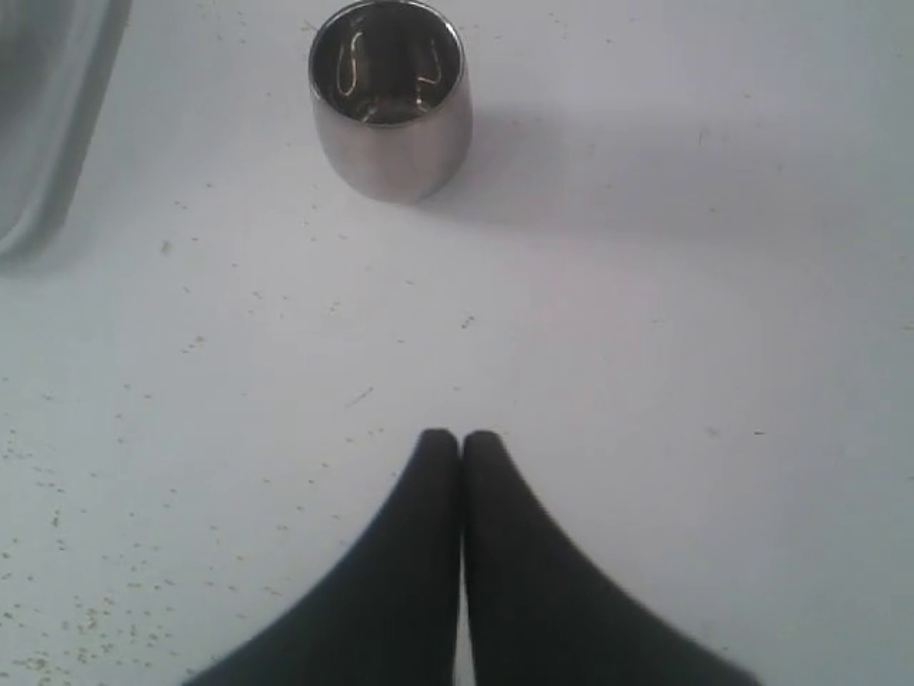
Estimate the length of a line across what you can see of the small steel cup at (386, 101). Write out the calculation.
Physical size ≈ 6.9 cm
Edges: (315, 111), (469, 91)
Apparent size = √((469 - 315)² + (111 - 91)²) = 155 px
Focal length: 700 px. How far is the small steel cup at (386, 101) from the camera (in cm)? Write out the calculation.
Depth = focal length × physical size / apparent size = 700 × 6.9 / 155 = 31.2 cm
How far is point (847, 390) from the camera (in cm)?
33.6
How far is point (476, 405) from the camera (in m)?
0.33
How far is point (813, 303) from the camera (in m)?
0.35
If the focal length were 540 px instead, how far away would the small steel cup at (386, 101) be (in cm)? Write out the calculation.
Depth = focal length × physical size / apparent size = 540 × 6.9 / 155 = 24.0 cm
